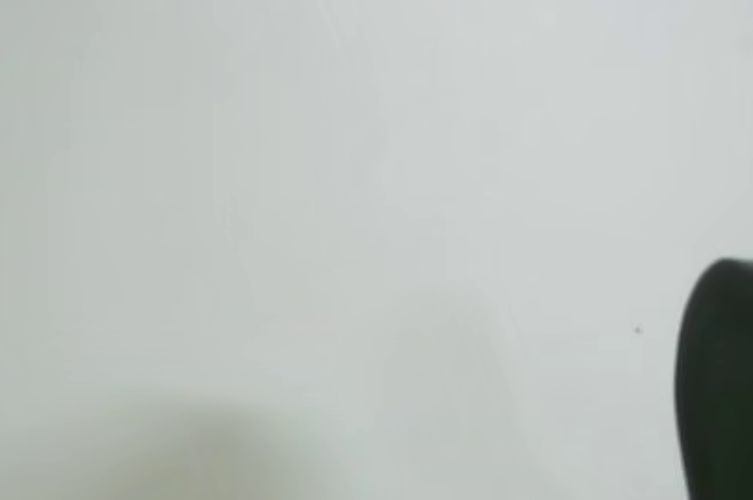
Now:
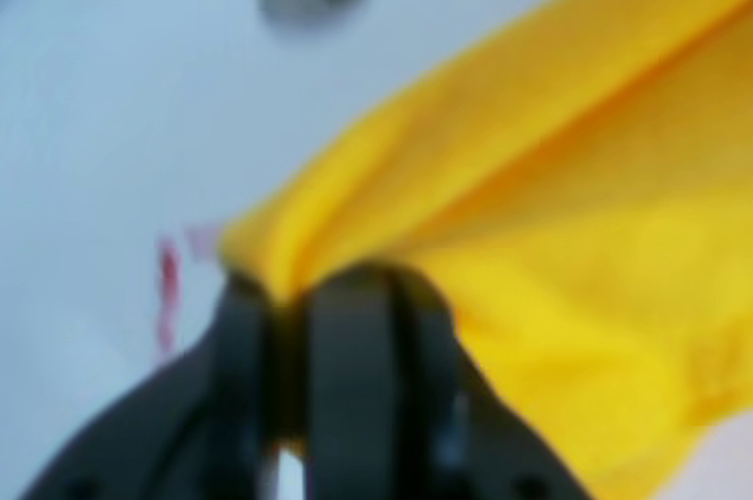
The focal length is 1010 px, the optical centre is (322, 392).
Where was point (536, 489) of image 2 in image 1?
on the gripper
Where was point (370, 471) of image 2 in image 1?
moved
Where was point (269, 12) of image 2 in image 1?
out of view
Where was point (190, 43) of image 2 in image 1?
out of view
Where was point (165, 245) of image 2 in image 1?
out of view
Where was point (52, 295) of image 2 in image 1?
out of view
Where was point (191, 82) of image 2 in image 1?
out of view
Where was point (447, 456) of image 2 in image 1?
on the gripper
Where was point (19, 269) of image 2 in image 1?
out of view
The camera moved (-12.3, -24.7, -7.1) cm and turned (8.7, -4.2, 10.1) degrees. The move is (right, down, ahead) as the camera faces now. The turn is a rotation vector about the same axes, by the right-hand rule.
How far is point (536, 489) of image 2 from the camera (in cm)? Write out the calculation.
Match in image 1: it moves with the camera, so can't triangulate
Estimated depth ≈ 8.8 cm
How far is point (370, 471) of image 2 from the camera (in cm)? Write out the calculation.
Match in image 1: it moved, so can't triangulate
Estimated depth ≈ 9.1 cm
